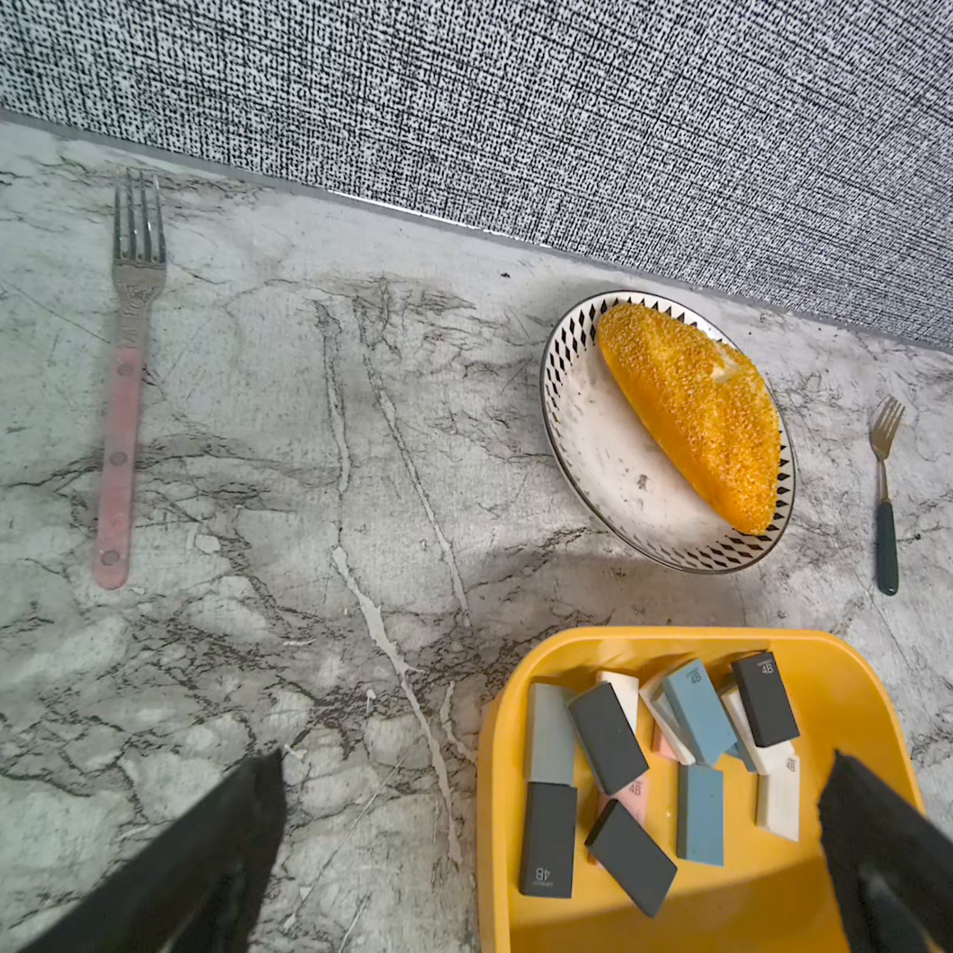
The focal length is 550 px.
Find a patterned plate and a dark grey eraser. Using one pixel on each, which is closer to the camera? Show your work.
Patterned plate: pixel (618, 469), depth ~ 37.0 cm
Dark grey eraser: pixel (624, 848), depth ~ 26.4 cm
Compare the depths: 26.4 < 37.0
Answer: dark grey eraser
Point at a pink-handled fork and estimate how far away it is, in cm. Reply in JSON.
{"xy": [137, 220], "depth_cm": 30.9}
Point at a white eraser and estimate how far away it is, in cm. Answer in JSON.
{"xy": [782, 783], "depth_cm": 32.5}
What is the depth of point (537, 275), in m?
0.419
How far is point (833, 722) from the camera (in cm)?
33.1
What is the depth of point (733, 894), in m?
0.298
